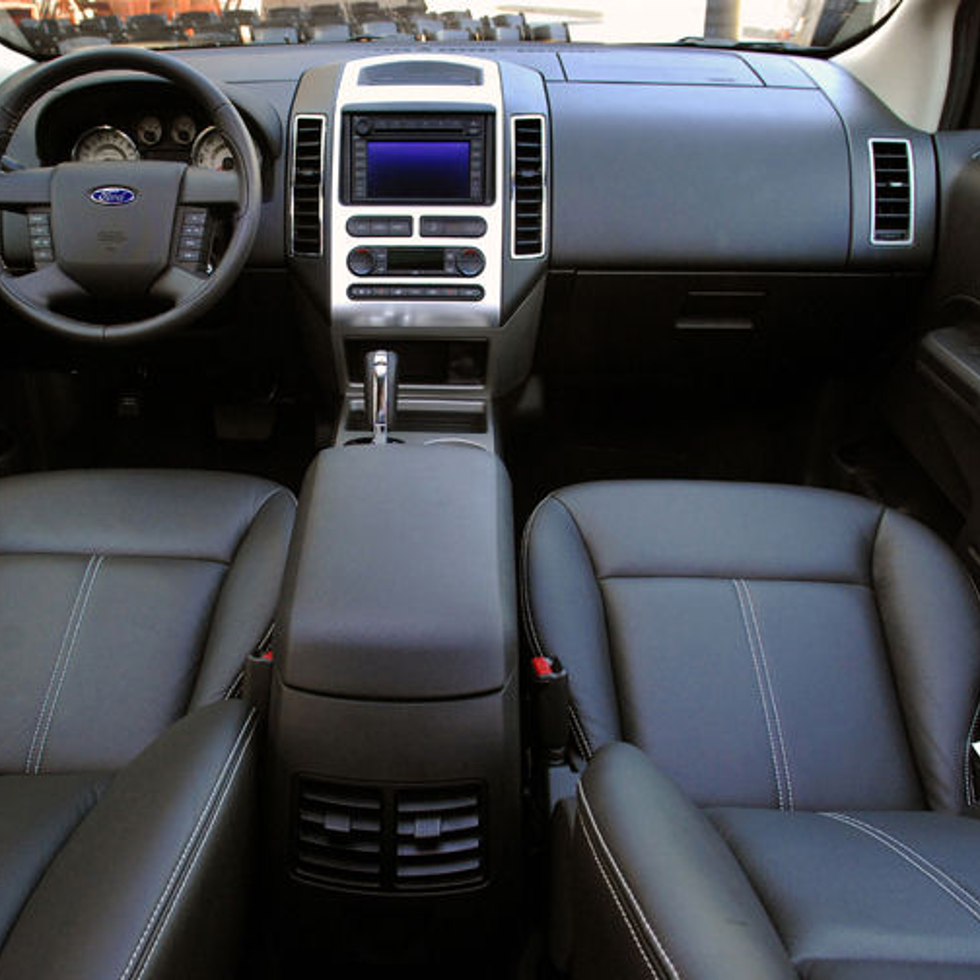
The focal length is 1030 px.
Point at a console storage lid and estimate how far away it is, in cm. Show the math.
Position in the image: (401, 576)
Endpoints: (366, 697), (438, 446)
Size in the image = √((438 − 366)² + (697 − 446)²) = 261 px
Physical size ≈ 23.1 cm
Distance from the camera = focal length × physical size ÷ size in the image = 1030 × 23.1 ÷ 261 = 91.2 cm
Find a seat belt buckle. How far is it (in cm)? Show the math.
Position in the image: (551, 706)
Endpoints: (545, 656), (557, 765)
Size in the image = √((557 − 545)² + (765 − 656)²) = 110 px
Physical size ≈ 10.8 cm
Distance from the camera = focal length × physical size ÷ size in the image = 1030 × 10.8 ÷ 110 = 101.1 cm
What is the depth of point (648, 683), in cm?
114.4
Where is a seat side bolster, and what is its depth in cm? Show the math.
Position in the image: (934, 652)
Endpoints: (910, 520), (957, 811)
Size in the image = √((957 − 910)² + (811 − 520)²) = 295 px
Physical size ≈ 33.1 cm
Distance from the camera = focal length × physical size ÷ size in the image = 1030 × 33.1 ÷ 295 = 115.6 cm
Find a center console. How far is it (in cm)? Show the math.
Position in the image: (397, 710)
Endpoints: (393, 963), (405, 446)
Size in the image = √((405 − 393)² + (963 − 446)²) = 517 px
Physical size ≈ 45.1 cm
Distance from the camera = focal length × physical size ÷ size in the image = 1030 × 45.1 ÷ 517 = 89.9 cm
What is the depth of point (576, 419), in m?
1.979
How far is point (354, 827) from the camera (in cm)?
89.9
